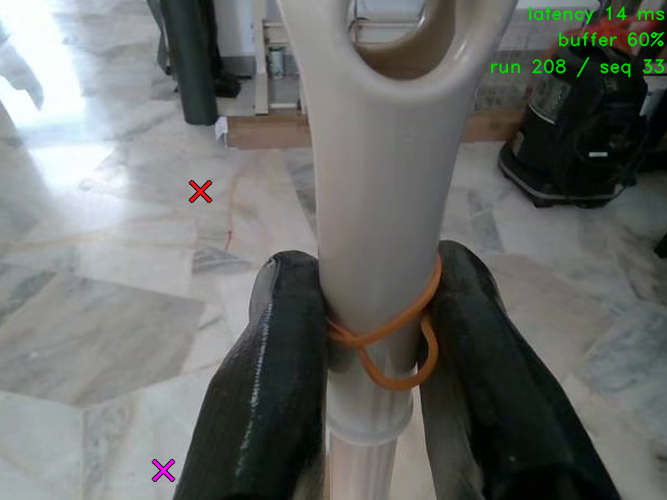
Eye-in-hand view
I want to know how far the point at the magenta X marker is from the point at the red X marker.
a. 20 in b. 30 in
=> b. 30 in
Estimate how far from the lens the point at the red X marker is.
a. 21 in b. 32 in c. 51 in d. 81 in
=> c. 51 in
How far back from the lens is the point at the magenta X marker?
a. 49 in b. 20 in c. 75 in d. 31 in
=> d. 31 in
